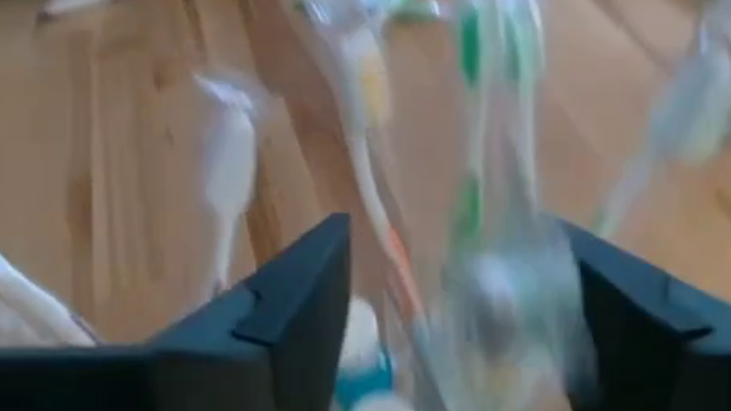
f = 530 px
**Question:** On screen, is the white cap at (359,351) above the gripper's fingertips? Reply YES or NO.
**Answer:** NO.

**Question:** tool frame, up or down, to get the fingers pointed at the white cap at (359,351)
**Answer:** Down.

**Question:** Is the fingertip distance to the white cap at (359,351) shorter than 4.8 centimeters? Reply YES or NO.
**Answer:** NO.

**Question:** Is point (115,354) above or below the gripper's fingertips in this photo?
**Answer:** Below.

